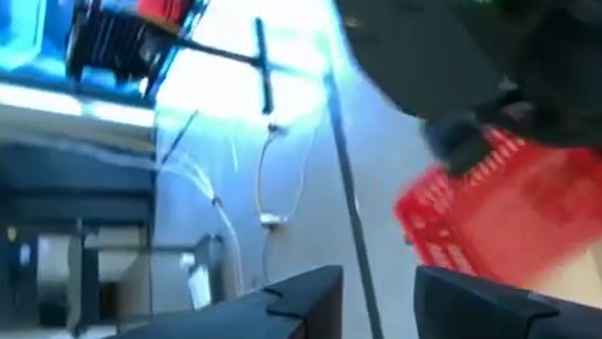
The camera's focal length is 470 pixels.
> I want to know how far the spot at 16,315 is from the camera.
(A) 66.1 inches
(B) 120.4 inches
(B)
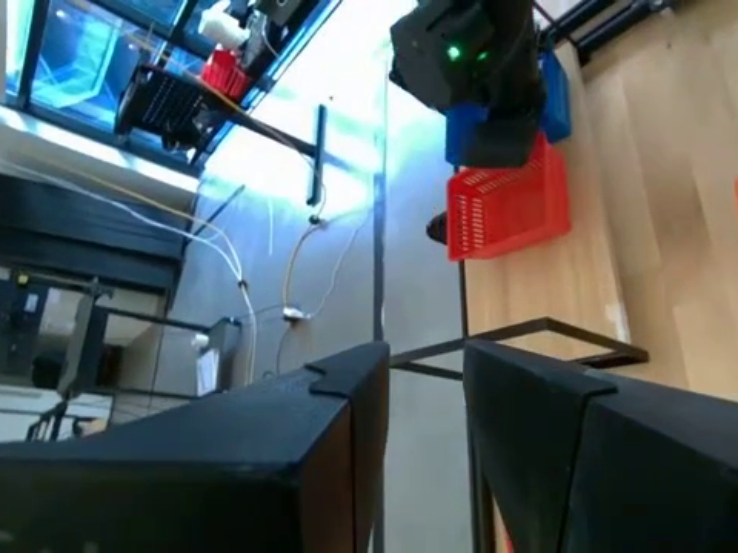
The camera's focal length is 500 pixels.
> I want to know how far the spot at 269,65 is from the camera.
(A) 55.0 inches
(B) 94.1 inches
(B)
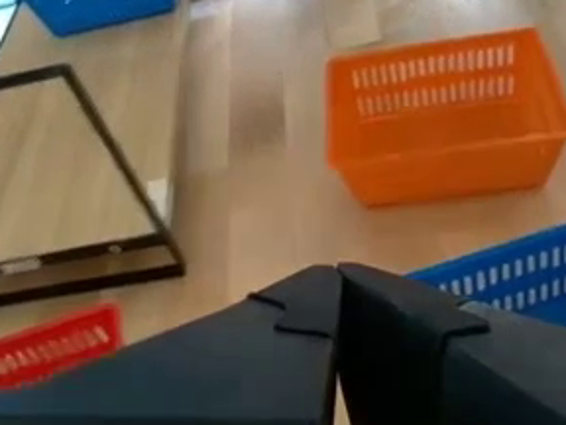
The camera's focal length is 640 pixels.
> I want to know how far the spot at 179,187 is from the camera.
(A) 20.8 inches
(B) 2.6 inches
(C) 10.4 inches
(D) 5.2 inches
(A)
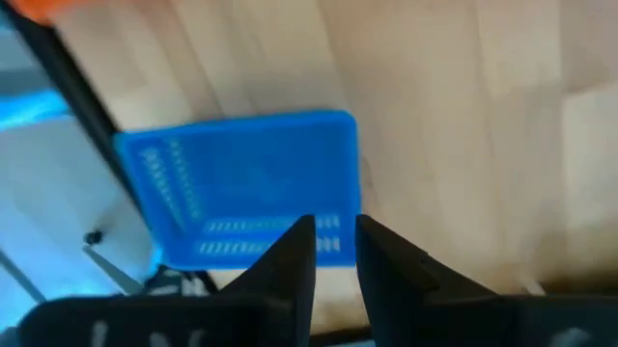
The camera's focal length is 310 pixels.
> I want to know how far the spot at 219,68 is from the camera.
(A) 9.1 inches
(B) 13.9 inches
(A)
